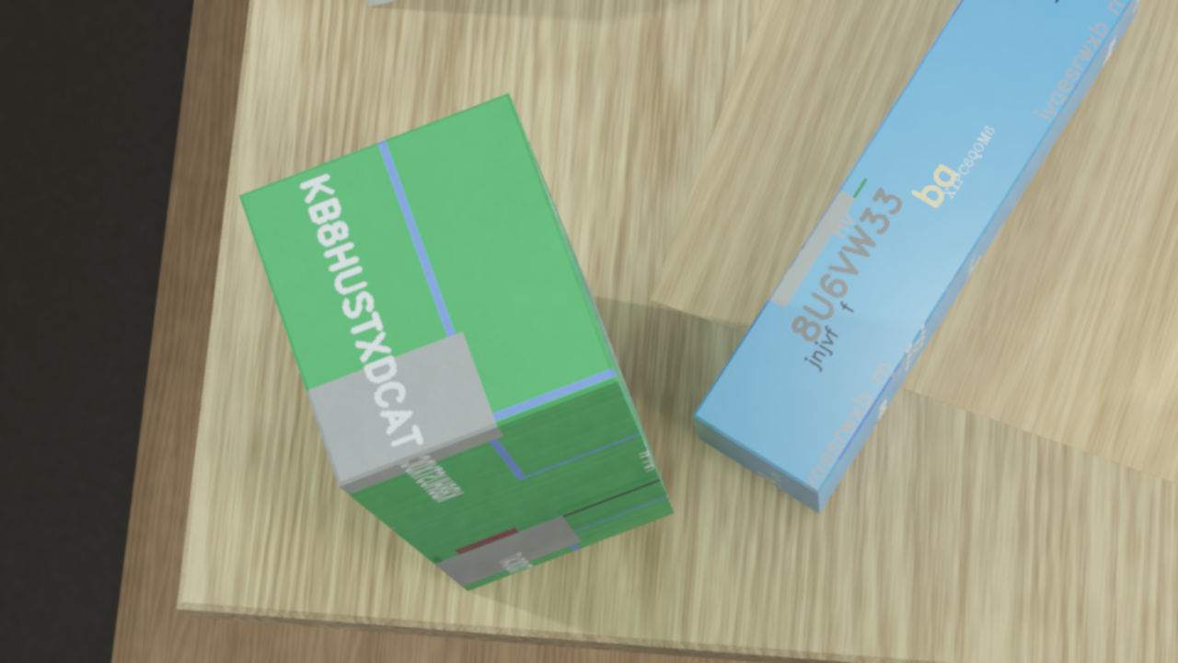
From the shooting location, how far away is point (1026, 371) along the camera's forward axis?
0.755 metres

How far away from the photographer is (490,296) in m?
0.566

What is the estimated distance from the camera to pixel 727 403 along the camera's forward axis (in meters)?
0.722

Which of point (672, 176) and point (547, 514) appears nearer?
point (547, 514)

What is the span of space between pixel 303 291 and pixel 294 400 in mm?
208

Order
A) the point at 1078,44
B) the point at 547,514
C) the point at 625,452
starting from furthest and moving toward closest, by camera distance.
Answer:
the point at 1078,44
the point at 547,514
the point at 625,452

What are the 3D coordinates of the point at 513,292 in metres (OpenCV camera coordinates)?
(-0.017, -0.009, 0.566)

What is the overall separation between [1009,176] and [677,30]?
120mm

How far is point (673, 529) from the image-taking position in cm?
75.5

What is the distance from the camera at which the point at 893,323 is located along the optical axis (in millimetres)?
722

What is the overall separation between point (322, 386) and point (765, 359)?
0.631 ft

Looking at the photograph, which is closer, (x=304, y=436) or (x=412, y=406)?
(x=412, y=406)

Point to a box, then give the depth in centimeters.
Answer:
(456, 347), 56.4 centimeters

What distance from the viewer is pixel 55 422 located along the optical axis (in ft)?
4.460

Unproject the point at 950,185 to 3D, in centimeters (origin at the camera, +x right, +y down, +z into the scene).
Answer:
(10.3, -4.2, 72.9)

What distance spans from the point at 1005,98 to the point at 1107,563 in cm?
13.8

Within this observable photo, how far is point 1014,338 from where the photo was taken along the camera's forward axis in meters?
0.758

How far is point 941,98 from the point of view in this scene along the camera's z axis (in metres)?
0.735
